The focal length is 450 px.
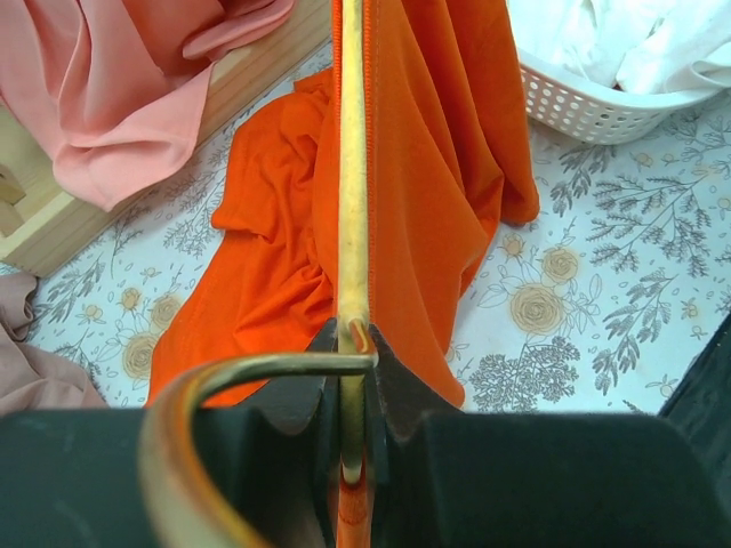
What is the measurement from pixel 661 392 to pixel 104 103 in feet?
1.611

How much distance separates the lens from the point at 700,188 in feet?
1.174

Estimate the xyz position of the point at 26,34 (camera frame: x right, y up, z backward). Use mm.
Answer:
(-264, 195, -355)

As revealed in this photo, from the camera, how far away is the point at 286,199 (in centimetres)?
39.1

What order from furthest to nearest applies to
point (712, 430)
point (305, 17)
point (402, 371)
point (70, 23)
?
point (305, 17)
point (70, 23)
point (712, 430)
point (402, 371)

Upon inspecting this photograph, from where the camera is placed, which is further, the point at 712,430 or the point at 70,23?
the point at 70,23

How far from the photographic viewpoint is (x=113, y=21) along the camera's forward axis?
319mm

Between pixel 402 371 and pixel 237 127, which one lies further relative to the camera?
pixel 237 127

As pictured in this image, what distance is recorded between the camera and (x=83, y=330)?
0.398 metres

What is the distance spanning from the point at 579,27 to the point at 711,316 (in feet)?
0.810

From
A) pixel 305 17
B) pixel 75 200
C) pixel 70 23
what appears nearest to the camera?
pixel 70 23

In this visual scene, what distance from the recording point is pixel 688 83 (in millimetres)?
287

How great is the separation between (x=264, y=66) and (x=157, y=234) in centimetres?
18.8

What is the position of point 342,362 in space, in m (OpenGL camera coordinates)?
(-0.003, -0.019, -0.099)

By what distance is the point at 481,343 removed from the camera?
0.346 m

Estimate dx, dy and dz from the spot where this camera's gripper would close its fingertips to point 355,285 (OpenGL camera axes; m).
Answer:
(0.001, 0.016, 0.038)

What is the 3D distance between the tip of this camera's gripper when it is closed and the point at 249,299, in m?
0.236

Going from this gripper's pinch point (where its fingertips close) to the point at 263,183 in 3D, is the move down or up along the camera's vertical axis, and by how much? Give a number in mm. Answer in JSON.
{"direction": "up", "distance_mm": 104}

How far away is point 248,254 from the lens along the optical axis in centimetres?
38.0

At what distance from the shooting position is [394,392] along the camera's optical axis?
87 millimetres

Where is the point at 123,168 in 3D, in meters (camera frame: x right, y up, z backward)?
(-0.196, 0.093, -0.375)

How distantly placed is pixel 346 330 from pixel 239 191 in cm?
32.9

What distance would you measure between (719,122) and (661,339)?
0.198m

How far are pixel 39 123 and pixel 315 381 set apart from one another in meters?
0.441

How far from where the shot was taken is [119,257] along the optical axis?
41.6cm

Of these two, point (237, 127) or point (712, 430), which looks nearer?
point (712, 430)

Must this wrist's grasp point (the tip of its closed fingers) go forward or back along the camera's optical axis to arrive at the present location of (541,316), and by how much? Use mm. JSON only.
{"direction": "forward", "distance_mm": 196}
